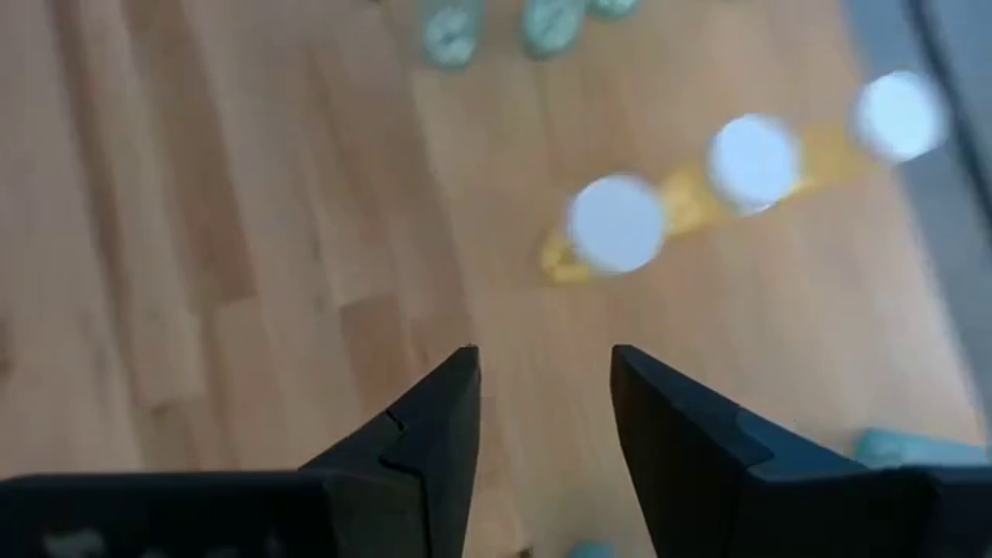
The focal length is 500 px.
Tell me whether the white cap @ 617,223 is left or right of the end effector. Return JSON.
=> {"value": "right"}
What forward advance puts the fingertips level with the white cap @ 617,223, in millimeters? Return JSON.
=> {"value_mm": 34}
